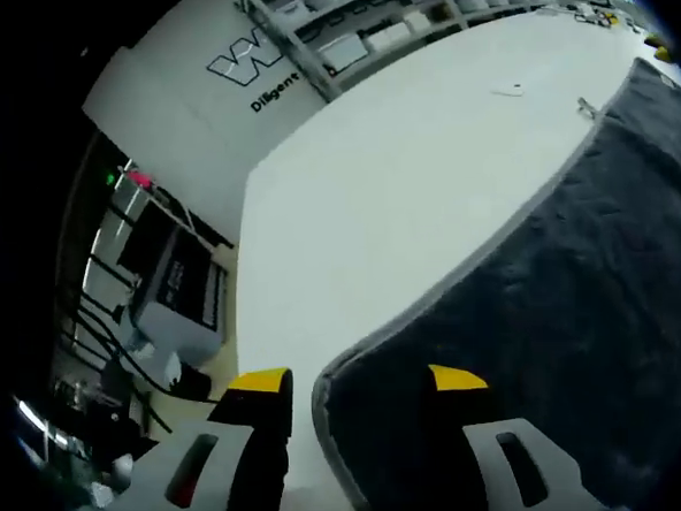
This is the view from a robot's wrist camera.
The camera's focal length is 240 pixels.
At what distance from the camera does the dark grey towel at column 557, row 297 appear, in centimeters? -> Around 9 cm
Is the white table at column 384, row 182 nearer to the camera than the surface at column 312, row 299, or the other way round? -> The surface at column 312, row 299
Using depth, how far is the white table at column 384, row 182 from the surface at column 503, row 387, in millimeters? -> Around 223 mm
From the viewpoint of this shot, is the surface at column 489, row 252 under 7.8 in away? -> Yep
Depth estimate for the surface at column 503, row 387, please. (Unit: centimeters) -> Around 9 cm
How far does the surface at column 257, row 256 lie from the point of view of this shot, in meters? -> Around 0.34 m
